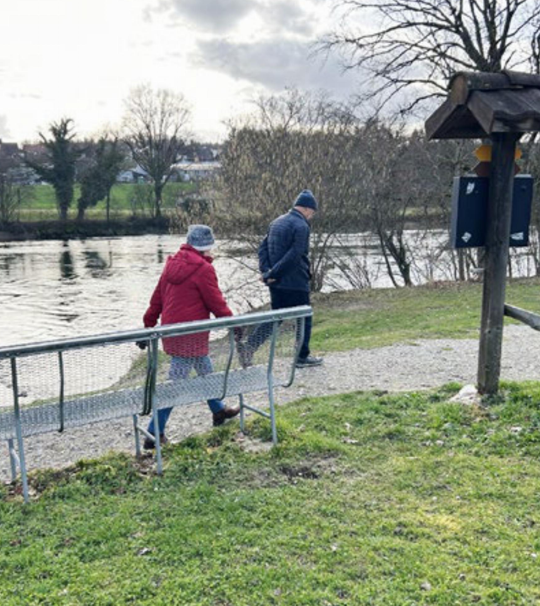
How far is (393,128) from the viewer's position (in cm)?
2033

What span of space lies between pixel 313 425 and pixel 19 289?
2212cm

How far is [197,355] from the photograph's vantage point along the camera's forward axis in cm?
468

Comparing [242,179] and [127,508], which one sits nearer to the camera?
[127,508]

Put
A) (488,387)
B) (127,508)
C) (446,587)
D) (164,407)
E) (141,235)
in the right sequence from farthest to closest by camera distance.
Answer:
(141,235), (488,387), (164,407), (127,508), (446,587)

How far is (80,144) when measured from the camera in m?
56.0

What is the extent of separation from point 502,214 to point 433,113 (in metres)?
1.11

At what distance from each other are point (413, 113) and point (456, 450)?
17.7 meters

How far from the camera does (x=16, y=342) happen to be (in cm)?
1627

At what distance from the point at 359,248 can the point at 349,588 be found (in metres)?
21.6

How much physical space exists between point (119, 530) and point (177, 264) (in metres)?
2.07

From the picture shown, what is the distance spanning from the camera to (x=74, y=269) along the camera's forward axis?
102 ft

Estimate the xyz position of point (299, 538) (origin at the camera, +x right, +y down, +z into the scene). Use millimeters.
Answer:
(152, 1217, 3395)

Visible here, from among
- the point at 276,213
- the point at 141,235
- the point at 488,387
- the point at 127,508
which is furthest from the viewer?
the point at 141,235

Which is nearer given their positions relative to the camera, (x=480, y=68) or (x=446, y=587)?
(x=446, y=587)

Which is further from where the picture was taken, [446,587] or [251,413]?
[251,413]

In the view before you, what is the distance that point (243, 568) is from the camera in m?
3.13

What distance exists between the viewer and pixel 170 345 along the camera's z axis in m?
4.60

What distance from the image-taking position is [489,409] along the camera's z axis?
5232 mm

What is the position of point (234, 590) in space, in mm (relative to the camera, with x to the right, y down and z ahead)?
(-157, 1293, 2951)

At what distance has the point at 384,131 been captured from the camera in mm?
19801

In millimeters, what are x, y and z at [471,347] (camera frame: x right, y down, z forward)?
(2664, 591, 8713)

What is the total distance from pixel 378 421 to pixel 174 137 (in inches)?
2523
